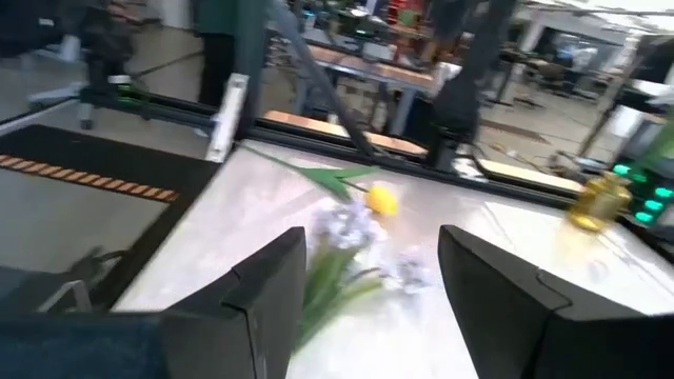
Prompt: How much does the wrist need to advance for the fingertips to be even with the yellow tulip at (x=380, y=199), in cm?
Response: 33.3

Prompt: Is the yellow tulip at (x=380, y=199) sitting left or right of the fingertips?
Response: right

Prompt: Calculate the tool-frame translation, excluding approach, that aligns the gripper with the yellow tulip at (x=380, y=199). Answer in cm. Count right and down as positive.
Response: (5.0, 12.2)

